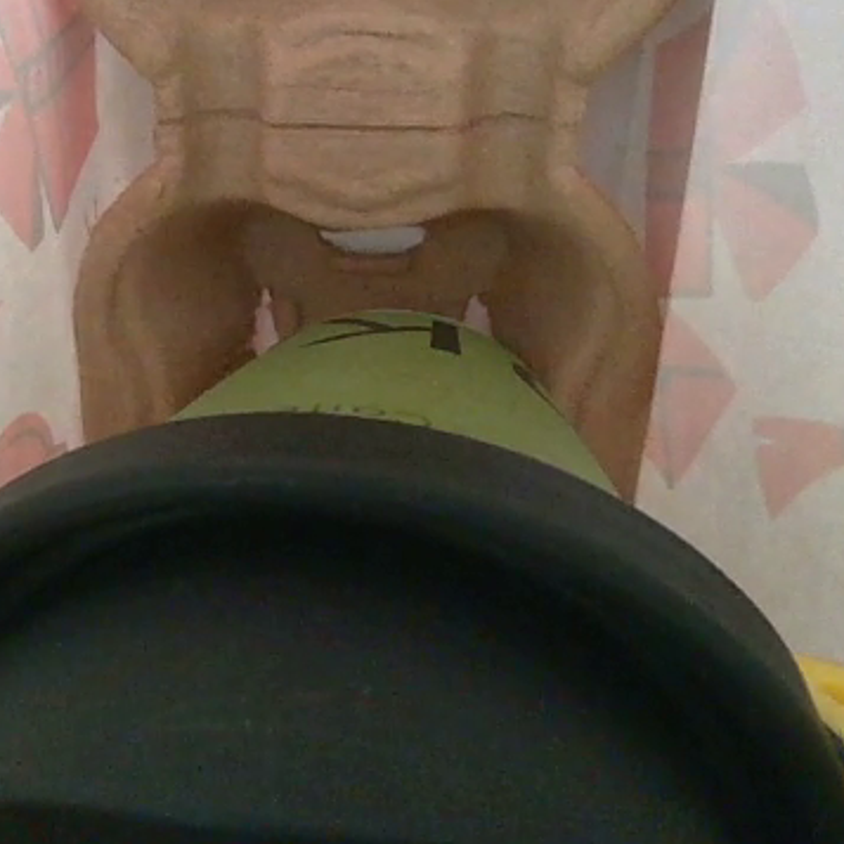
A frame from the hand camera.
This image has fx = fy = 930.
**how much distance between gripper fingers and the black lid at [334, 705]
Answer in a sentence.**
The black lid at [334, 705] is 0.039m away.

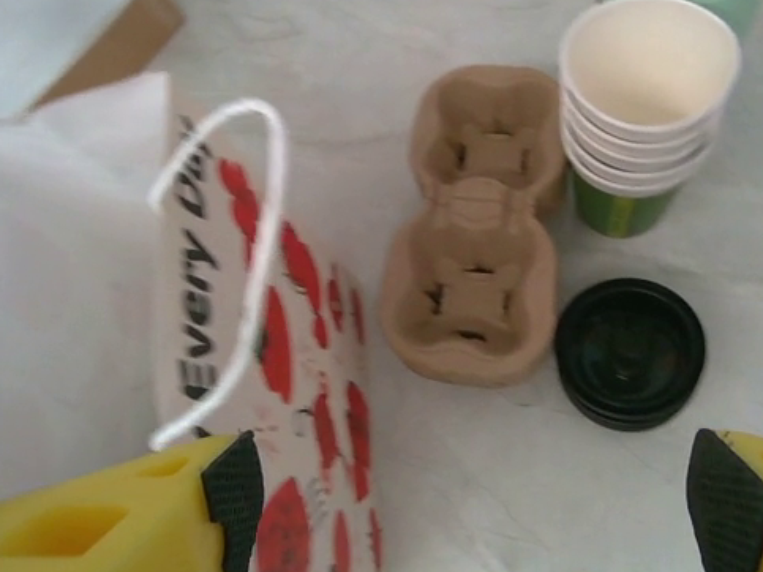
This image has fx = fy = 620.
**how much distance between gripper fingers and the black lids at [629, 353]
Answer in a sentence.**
The black lids at [629, 353] is 0.315m away.

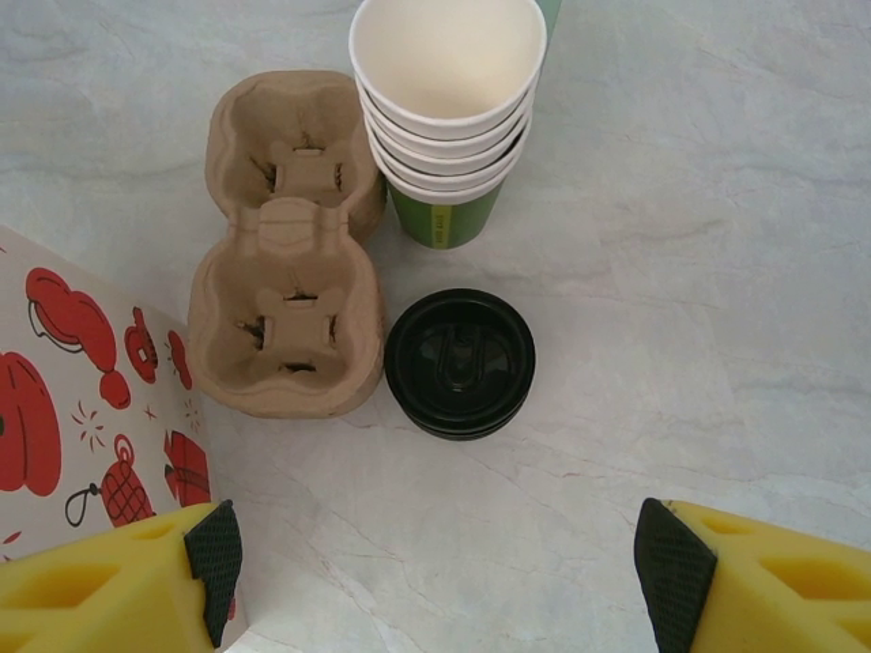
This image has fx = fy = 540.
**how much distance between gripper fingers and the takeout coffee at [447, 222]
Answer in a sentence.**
The takeout coffee at [447, 222] is 0.260m away.

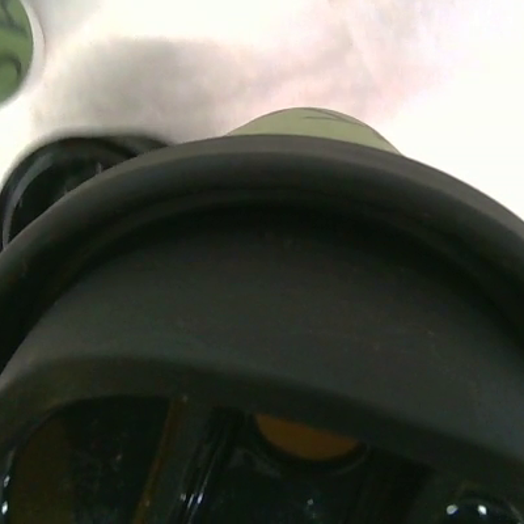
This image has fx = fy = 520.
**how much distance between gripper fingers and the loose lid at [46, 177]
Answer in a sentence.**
The loose lid at [46, 177] is 0.149m away.

